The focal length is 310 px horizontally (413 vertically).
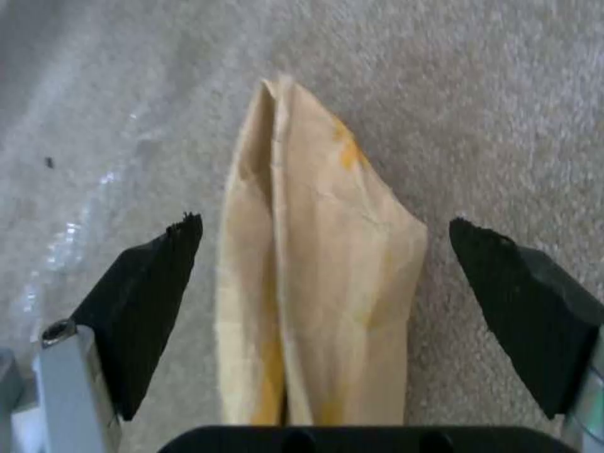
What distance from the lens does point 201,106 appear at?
248 mm

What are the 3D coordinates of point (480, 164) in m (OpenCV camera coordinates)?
(0.102, -0.028, 0.176)

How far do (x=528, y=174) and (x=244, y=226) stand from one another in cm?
15.5

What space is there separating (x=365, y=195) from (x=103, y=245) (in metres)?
0.24

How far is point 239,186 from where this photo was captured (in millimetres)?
151

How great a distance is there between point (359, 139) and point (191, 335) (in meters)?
0.16

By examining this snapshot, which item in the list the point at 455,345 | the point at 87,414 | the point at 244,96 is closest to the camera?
the point at 87,414

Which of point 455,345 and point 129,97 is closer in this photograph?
point 455,345

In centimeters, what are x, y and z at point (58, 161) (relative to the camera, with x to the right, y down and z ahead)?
(-23.9, -4.9, 29.7)

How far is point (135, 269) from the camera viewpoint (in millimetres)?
84

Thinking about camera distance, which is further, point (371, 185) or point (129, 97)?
point (129, 97)

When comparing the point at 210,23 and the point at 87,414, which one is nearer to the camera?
the point at 87,414

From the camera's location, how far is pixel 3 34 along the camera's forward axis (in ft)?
1.17

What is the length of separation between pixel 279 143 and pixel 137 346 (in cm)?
8.6

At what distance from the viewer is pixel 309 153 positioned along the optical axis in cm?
14.2

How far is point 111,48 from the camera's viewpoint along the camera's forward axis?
0.967ft

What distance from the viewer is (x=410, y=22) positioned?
0.20 metres

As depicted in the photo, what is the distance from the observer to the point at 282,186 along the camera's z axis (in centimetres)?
13.8

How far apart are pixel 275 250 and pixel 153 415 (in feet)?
0.51

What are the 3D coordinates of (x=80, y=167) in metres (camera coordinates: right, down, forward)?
(-0.210, -0.043, 0.286)

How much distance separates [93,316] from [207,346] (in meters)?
0.16

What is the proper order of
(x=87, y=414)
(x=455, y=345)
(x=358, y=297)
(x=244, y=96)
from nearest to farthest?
(x=87, y=414) < (x=358, y=297) < (x=455, y=345) < (x=244, y=96)

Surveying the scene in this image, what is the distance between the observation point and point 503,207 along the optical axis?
170 mm
